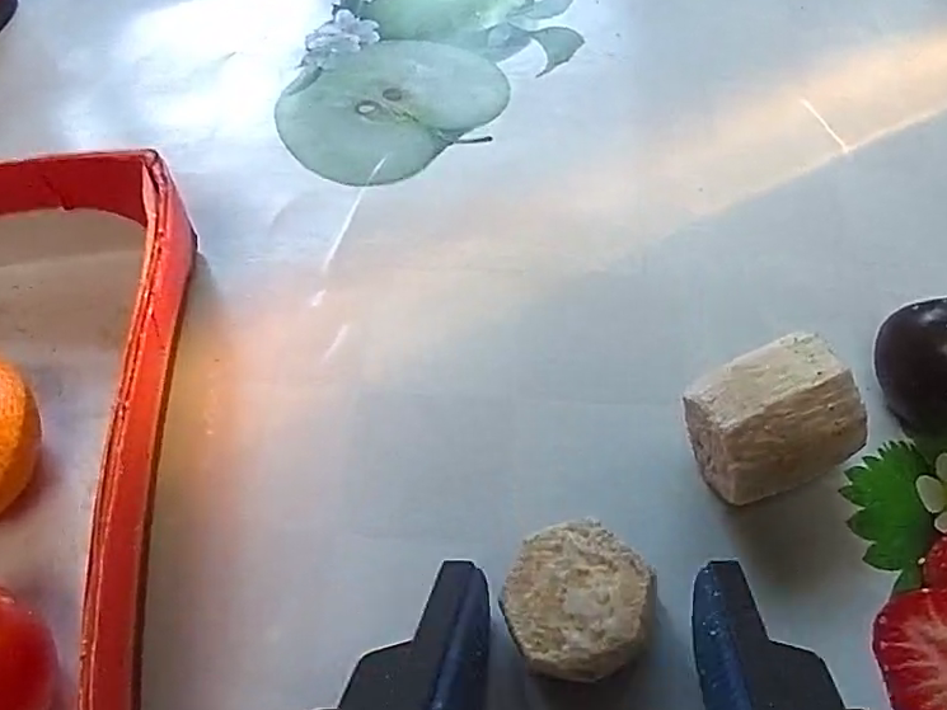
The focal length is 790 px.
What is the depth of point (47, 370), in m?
0.140
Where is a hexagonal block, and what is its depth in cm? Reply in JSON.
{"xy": [579, 616], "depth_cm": 11.0}
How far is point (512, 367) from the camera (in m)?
0.151
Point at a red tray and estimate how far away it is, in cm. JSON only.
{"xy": [137, 362], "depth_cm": 11.5}
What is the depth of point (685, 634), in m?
0.127
